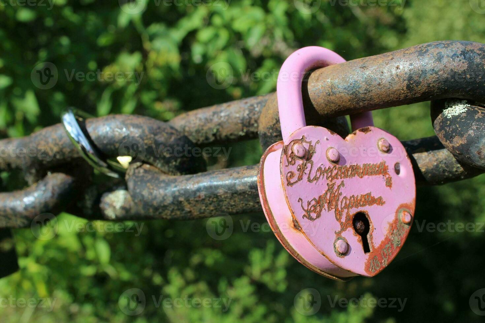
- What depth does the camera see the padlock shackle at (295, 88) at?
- roughly 28.7 cm
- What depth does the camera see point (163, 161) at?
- roughly 33.5 cm
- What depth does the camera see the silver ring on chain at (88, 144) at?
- roughly 33.1 cm
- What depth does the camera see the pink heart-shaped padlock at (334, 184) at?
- roughly 28.0 cm
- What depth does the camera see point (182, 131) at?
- roughly 34.4 cm
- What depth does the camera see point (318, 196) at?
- roughly 27.6 cm
